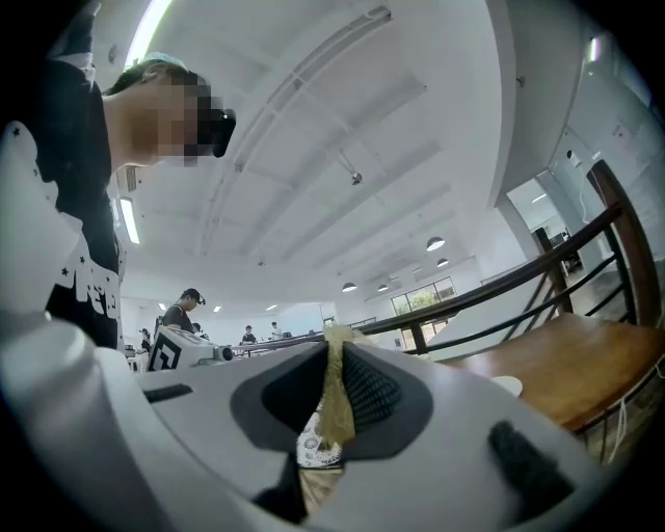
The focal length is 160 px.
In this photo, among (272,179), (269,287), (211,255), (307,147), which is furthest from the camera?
(269,287)

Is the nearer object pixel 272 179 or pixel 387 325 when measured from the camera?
pixel 387 325

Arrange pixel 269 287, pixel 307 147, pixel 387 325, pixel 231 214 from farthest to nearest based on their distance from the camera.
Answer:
pixel 269 287 → pixel 231 214 → pixel 307 147 → pixel 387 325

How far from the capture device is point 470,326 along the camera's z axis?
1.59 metres

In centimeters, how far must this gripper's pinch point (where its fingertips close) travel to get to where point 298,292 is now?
556.3

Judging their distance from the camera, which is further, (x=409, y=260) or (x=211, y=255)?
(x=409, y=260)

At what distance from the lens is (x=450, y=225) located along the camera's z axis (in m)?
4.88

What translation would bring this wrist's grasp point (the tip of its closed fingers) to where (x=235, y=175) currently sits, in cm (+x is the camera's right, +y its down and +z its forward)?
(-158.4, -148.3, 190.3)

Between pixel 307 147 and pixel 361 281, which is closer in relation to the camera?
pixel 307 147

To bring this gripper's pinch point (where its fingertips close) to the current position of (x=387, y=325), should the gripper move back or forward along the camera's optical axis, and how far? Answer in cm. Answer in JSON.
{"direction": "forward", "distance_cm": 84.6}

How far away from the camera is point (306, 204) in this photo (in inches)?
133.48

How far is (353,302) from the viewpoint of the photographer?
6280 millimetres

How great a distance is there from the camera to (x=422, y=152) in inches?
105.34

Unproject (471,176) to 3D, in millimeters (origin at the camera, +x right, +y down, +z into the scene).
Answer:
(3526, -2348, 2990)

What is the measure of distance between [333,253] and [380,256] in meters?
2.04

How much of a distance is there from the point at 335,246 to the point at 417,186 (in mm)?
3039

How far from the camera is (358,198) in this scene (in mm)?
3596

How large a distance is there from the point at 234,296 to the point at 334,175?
4249 millimetres

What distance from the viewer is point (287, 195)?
3.04 m

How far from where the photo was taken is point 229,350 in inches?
6.50

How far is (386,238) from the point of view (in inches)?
204.43

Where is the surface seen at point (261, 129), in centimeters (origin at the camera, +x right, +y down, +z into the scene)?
(-100.6, -183.1, 158.0)

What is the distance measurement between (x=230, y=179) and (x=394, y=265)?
249.31 inches

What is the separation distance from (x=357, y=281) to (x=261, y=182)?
5227 millimetres

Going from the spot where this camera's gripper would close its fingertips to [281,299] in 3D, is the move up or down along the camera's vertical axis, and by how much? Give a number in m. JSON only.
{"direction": "down", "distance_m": 1.085}

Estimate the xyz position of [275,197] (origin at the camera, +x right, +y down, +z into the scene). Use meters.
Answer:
(-1.263, -1.418, 2.998)

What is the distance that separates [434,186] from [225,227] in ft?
17.48
